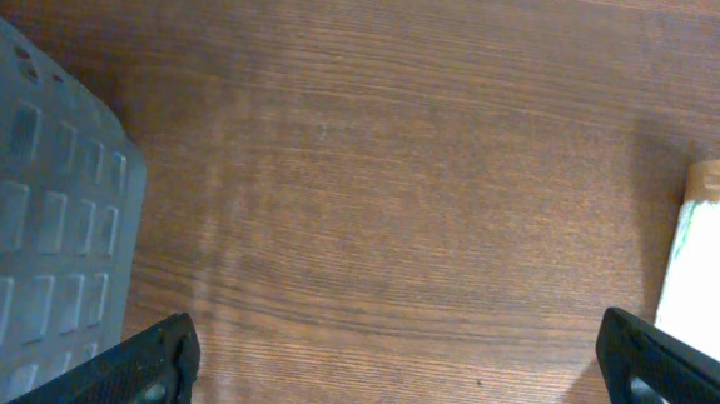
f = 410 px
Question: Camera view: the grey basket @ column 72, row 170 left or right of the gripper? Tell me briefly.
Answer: Left.

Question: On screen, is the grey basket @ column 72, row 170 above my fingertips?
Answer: Yes.

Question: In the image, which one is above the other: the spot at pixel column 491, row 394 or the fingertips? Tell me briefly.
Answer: The fingertips appear above the spot at pixel column 491, row 394 in the image.

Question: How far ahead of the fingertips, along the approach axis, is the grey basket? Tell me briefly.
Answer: About 11.2 cm along the axis.

